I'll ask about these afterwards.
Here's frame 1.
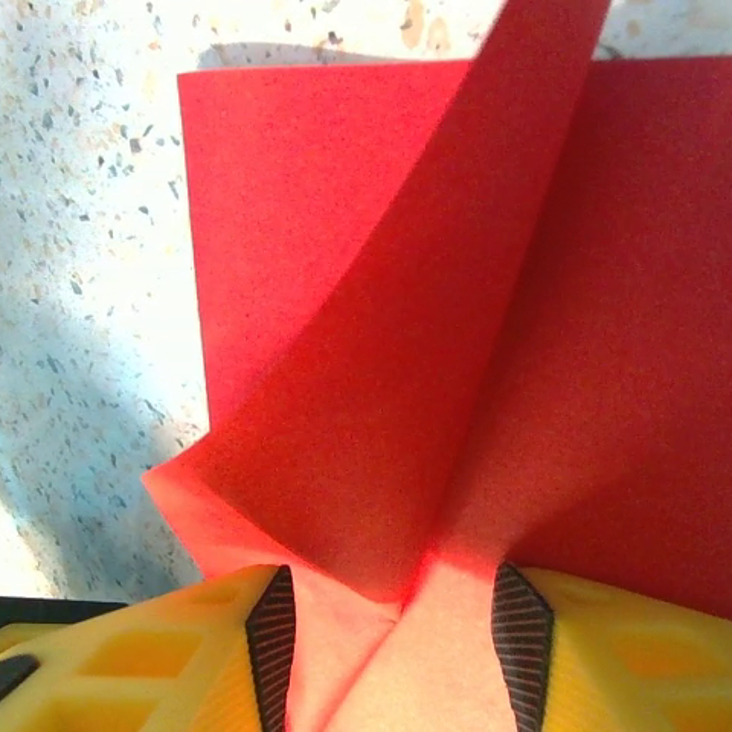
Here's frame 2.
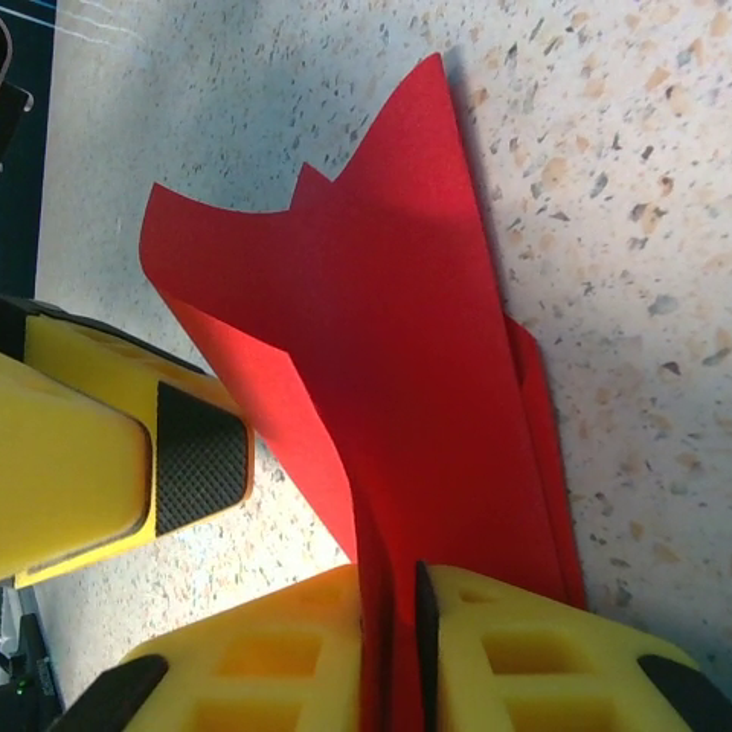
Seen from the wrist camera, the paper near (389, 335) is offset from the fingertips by 0.2 cm to the left.
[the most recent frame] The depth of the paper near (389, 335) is 11.6 cm.
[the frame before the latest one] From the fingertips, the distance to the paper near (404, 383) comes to 3.5 cm.
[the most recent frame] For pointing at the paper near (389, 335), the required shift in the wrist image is up.
